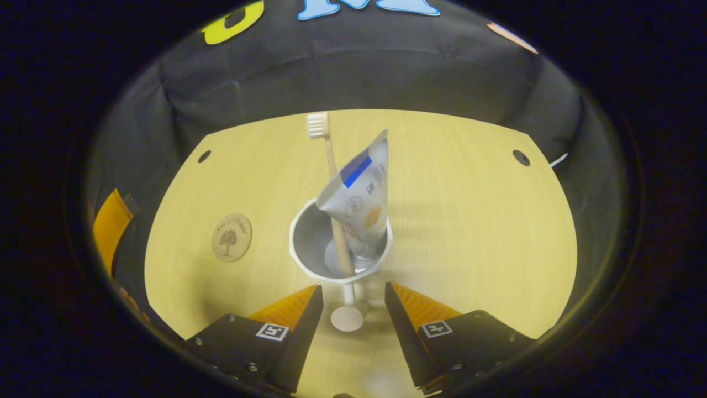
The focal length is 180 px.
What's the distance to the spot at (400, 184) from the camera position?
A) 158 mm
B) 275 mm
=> B
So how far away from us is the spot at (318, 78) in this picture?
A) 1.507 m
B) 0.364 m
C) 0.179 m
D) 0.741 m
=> B
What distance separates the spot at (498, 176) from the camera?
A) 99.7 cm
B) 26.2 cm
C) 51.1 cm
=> B
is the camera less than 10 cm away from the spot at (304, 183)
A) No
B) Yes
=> A
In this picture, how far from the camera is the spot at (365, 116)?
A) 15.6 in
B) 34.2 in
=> A
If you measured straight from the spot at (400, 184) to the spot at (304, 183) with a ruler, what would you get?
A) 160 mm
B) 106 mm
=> A
